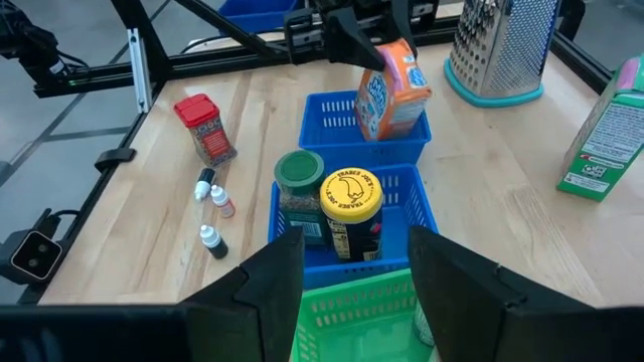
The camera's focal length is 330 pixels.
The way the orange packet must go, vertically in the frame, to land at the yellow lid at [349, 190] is down.
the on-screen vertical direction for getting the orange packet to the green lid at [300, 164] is down
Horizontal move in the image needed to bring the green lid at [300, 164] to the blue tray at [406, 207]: right.
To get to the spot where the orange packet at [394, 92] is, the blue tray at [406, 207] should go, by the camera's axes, 2.4 centimetres left, 11.2 centimetres up and 5.6 centimetres back.
